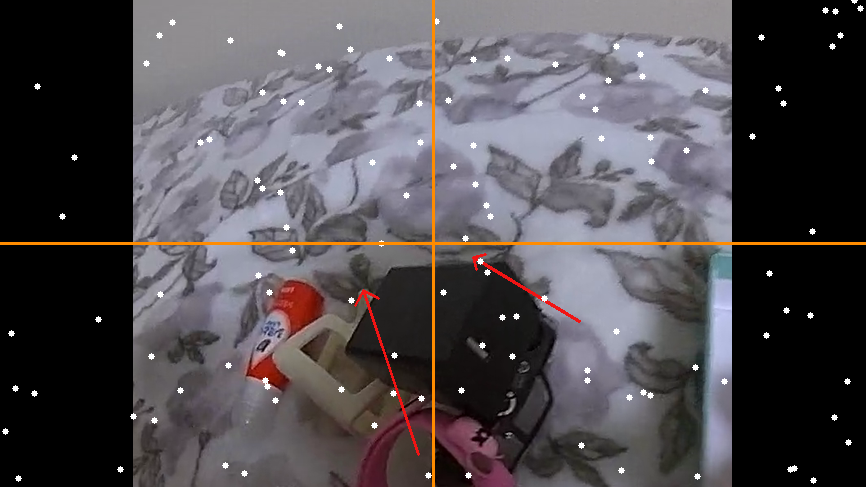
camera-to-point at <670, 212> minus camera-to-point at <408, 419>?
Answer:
7.6 centimeters
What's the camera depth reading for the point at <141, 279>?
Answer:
32.6 centimeters
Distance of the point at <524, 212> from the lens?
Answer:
24.4 centimeters
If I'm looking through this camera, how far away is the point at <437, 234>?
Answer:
24.9 centimeters
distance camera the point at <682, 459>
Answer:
14.8 centimeters
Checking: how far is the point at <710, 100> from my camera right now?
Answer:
26.7 centimeters
